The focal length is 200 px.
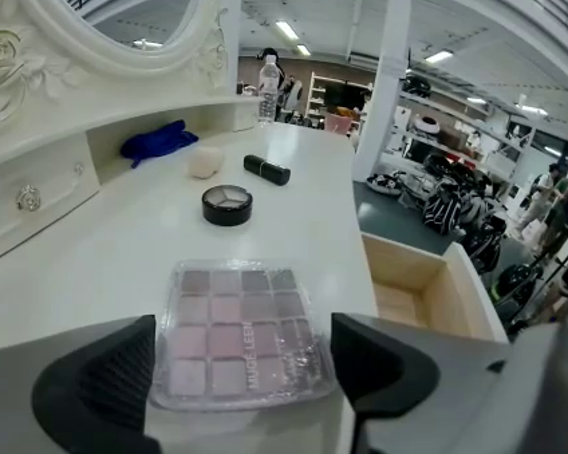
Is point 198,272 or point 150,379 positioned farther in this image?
point 198,272

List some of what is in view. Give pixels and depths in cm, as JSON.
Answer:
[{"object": "eyeshadow palette", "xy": [241, 332], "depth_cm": 9.6}]

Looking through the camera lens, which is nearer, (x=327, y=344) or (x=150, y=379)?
(x=150, y=379)

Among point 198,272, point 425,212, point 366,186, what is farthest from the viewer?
point 366,186

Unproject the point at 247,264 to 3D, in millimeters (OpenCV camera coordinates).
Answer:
(-27, 28, 146)

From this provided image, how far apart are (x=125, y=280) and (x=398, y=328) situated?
0.516ft

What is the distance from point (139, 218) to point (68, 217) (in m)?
0.086

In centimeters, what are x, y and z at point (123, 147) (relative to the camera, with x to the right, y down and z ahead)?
(-27.3, -13.9, 26.7)

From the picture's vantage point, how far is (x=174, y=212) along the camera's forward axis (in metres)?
0.181

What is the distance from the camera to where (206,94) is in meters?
0.466

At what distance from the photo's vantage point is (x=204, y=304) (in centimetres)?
10.0

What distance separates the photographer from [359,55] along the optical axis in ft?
12.745

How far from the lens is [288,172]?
263 mm

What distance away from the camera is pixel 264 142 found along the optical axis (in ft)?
1.445

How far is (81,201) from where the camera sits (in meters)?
0.153

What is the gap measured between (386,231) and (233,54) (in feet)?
5.733

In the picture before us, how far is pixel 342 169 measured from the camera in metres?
0.363

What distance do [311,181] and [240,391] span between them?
264mm
